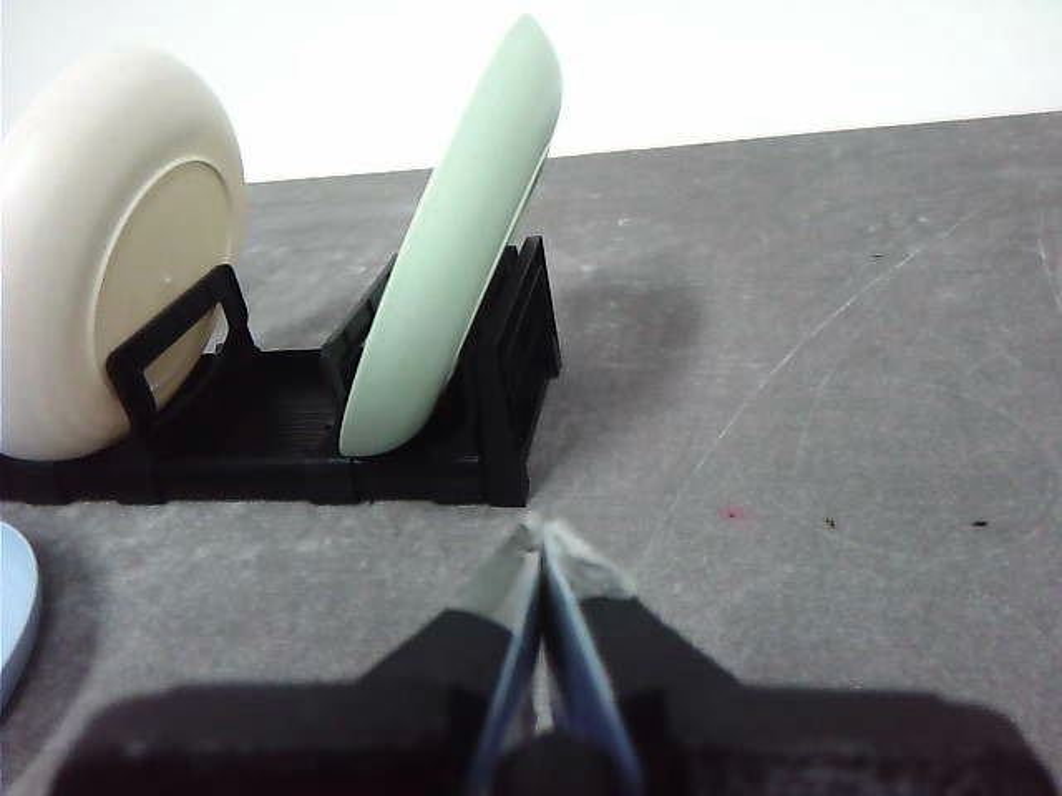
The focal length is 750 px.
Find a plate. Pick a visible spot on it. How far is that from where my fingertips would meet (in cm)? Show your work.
Where the fingertips would meet: pixel (543, 540), depth: about 13.4 cm
Plate: pixel (477, 191), depth: about 24.1 cm
Forward = object depth - fingertip depth = 24.1 - 13.4 = 10.7 cm
Right of the fingertips: about -2.2 cm
Down from the fingertips: about -9.2 cm
Distance = sqrt(forward^2 + right^2 + down^2) = sqrt(10.7^2 + (-2.2)^2 + (-9.2)^2) = 14.3 cm
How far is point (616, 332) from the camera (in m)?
0.442
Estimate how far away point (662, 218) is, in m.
0.583
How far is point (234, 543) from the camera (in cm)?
33.2
